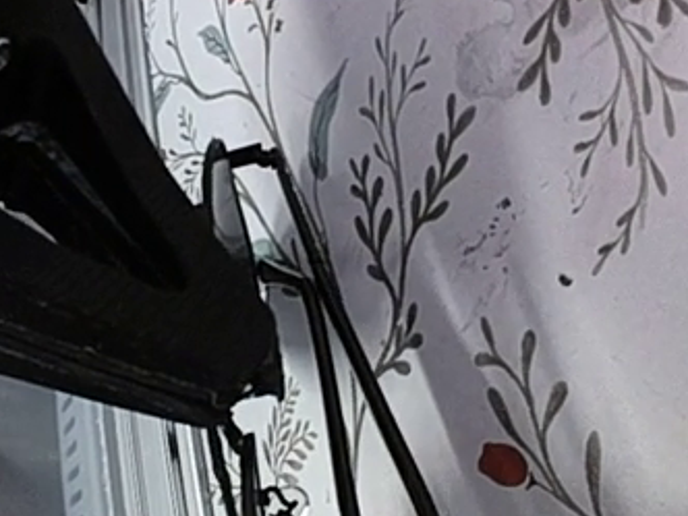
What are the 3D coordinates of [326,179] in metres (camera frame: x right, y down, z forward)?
(-0.004, -0.018, 0.164)

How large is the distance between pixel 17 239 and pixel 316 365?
0.286 ft

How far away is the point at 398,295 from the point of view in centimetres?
14.0

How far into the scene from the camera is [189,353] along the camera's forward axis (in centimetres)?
9.2

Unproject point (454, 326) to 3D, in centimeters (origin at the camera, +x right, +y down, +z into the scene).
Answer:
(2.0, 1.2, 12.8)

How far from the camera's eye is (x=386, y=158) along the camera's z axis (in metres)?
0.148

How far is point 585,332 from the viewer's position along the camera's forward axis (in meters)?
0.106

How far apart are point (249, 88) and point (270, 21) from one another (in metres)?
0.020

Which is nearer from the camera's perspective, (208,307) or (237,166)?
(208,307)

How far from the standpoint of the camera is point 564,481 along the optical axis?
0.104 m

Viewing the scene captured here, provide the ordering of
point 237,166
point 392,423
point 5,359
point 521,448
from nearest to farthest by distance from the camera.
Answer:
point 5,359 < point 521,448 < point 392,423 < point 237,166

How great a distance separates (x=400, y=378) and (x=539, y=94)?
0.059 m

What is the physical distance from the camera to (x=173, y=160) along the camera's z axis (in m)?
0.236

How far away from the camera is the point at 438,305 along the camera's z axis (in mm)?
131

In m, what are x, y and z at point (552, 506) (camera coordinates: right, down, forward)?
(0.034, 0.039, 0.105)

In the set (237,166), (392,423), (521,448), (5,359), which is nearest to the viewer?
(5,359)

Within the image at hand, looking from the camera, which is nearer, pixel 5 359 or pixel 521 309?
pixel 5 359

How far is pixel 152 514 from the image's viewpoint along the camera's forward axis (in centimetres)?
21.8

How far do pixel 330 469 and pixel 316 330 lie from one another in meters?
0.032

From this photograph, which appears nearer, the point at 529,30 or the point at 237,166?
the point at 529,30

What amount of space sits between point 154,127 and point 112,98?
5.83 inches

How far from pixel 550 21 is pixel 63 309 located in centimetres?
9.2

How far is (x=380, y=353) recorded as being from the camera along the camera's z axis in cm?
14.3
